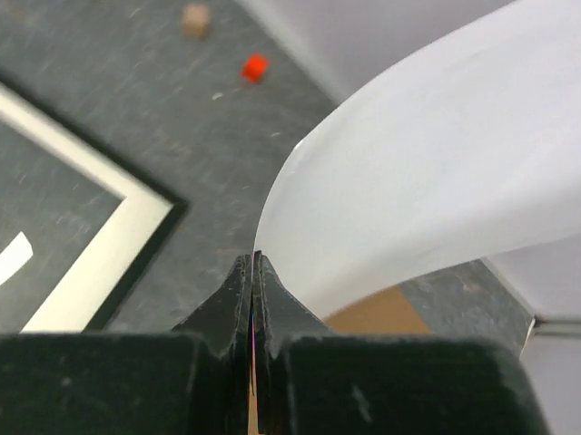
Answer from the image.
Tell which is farther away: the spot at <102, 105> or the spot at <542, 308>.

The spot at <542, 308>

From the camera, how far is the spot at <179, 227>?

47.5 cm

Give the range difference of the spot at <540, 301> relative to the spot at <186, 240>.

23.0 cm

Let me know the depth of the spot at <160, 51>.

51.7 cm

